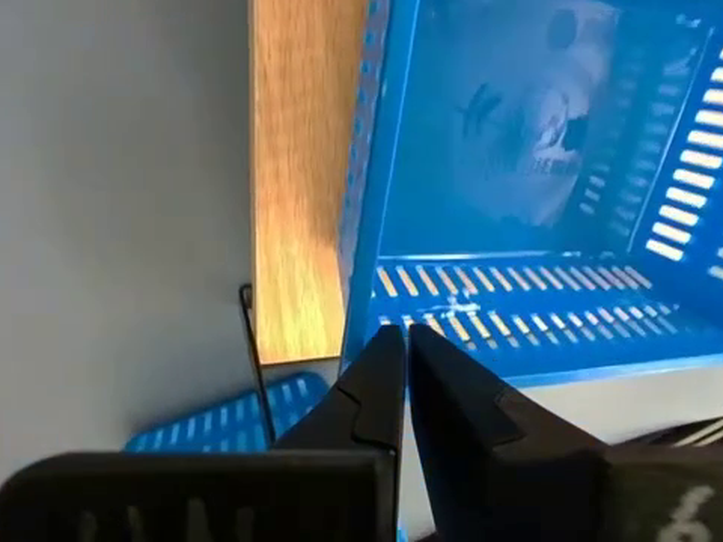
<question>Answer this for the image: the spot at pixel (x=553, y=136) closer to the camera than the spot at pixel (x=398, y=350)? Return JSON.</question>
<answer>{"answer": false}</answer>
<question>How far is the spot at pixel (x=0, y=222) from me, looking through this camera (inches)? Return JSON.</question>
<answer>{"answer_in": 7.2}</answer>
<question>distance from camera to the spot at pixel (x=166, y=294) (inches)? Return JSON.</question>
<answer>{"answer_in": 8.5}</answer>
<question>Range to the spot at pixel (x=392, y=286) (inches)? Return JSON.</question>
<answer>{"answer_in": 6.6}</answer>
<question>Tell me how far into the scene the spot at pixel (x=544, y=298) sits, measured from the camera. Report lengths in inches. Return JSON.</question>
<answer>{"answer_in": 6.9}</answer>
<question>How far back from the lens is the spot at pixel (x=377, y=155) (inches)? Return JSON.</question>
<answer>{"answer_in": 3.6}</answer>
